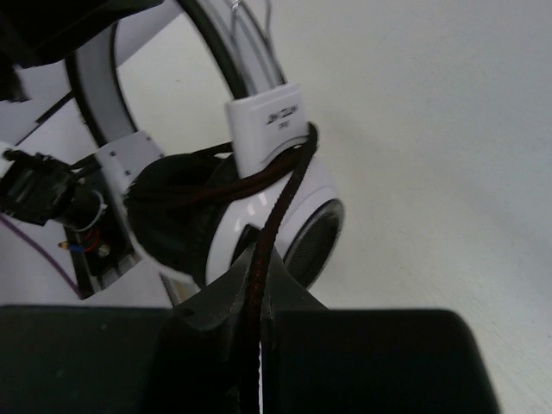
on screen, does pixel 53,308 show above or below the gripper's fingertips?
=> Below
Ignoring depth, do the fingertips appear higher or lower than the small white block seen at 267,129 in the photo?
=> Lower
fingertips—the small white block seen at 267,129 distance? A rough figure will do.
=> About 5 centimetres
